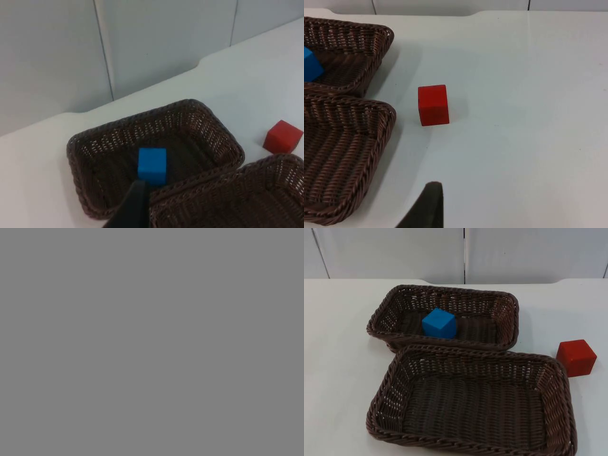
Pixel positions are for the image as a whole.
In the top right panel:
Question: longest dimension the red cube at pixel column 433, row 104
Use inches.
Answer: That's around 2.7 inches.

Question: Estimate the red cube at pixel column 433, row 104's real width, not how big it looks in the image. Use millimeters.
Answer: Somewhere near 48 millimeters.

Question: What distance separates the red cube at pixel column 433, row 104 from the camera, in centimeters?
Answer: Around 46.4 centimeters.

